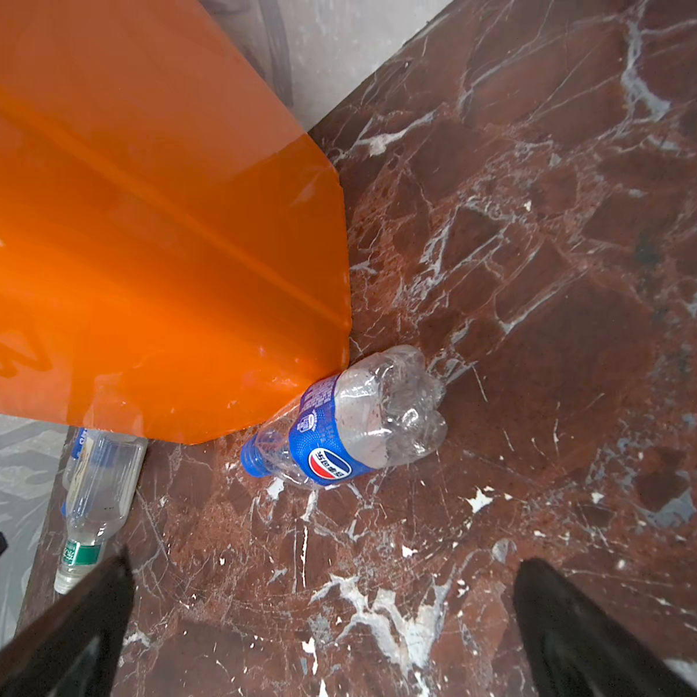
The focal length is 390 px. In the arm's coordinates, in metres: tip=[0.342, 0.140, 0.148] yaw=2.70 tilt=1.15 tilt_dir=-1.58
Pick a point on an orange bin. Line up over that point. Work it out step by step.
Orange bin: pixel (58, 223)
Where the gripper would land: (513, 577)
Offset right in the picture ≈ -0.079 m
Offset up in the picture ≈ 0.116 m
Picture right, in the arm's axes = (cos(yaw), sin(yaw)) = (cos(2.70), sin(2.70)) = (-0.904, 0.427)
Picture up, in the arm's axes = (-sin(yaw), cos(yaw)) = (-0.427, -0.904)
Move = offset right · picture right + offset up · picture up = -0.079 · (-0.904, 0.427) + 0.116 · (-0.427, -0.904) = (0.022, -0.139) m
Target = tip + move = (0.342, 0.140) + (0.022, -0.139) = (0.364, 0.001) m
Length of the move = √(0.022² + (-0.139)²) = 0.141 m
Lined up already (within 0.02 m)? 0.141 ≥ 0.02, so no
